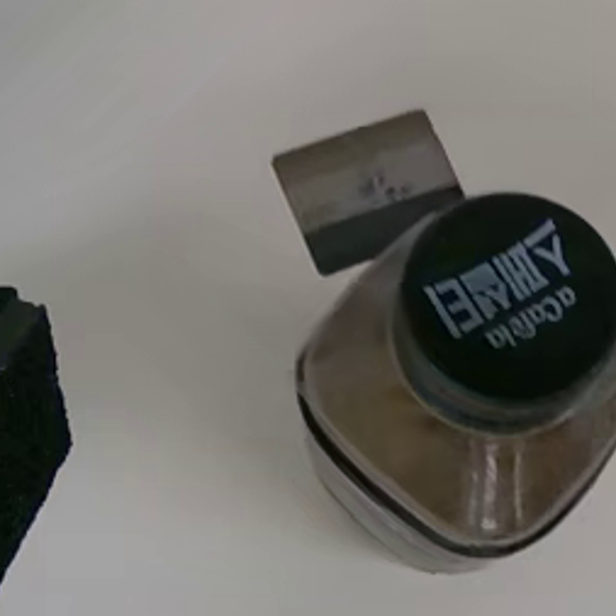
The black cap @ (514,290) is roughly 4 centimetres across.
